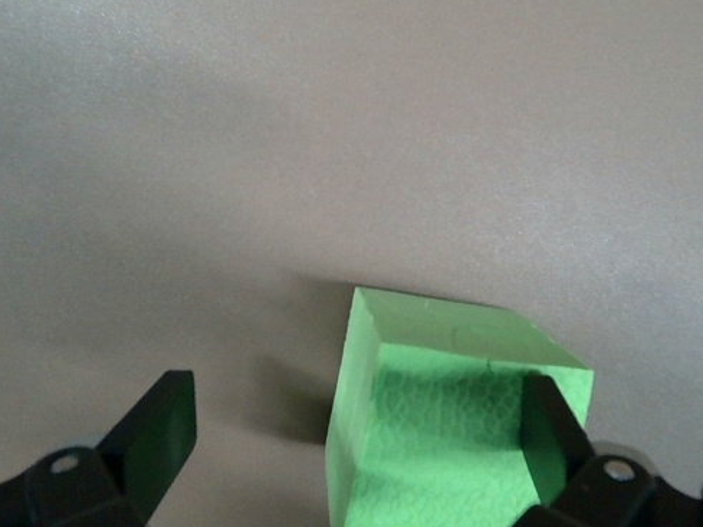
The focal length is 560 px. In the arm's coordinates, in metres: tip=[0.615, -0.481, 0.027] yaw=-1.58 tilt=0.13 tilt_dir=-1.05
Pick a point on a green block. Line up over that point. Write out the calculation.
Green block: pixel (423, 442)
Going straight down, the gripper lands at: (359, 404)
Gap right in the image ~ 0.014 m
Gap up in the image ~ -0.001 m
Image right, in the arm's axes = (cos(yaw), sin(yaw)) = (cos(-1.58), sin(-1.58)) = (-0.009, -1.000)
Image up, in the arm's axes = (-sin(yaw), cos(yaw)) = (1.000, -0.009)
Move = gap right * image right + gap up * image up = 0.014 * (-0.009, -1.000) + (-0.001) * (1.000, -0.009) = (-0.001, -0.014) m
New position = tip + move = (0.615, -0.481) + (-0.001, -0.014) = (0.614, -0.495) m
Length of the move = sqrt((-0.001)**2 + (-0.014)**2) = 0.014 m
Lined up before the move (within 0.02 m)? 0.014 < 0.02, so yes
